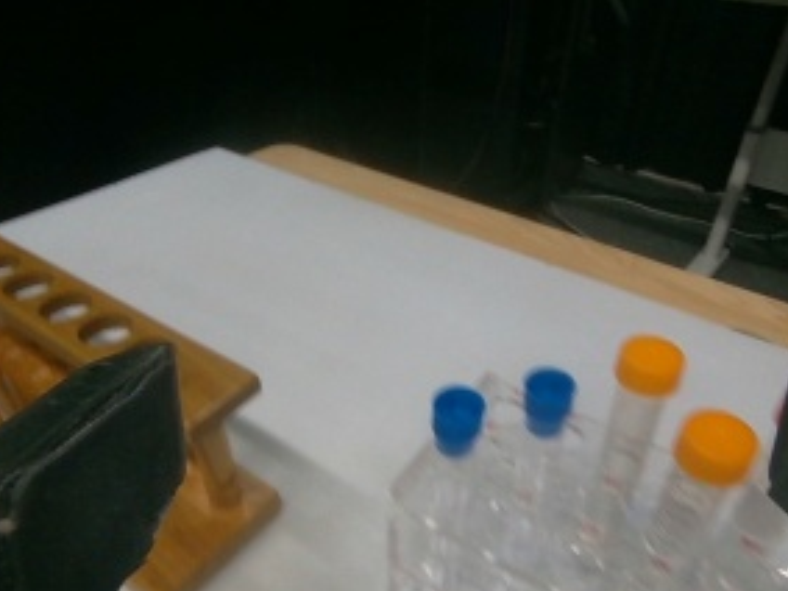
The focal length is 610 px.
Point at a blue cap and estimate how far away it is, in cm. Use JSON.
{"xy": [458, 408], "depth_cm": 18.3}
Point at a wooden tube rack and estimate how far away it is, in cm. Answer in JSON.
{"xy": [51, 324], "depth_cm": 26.0}
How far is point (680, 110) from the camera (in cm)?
192.1
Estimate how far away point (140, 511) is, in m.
0.074
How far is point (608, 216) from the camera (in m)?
1.923
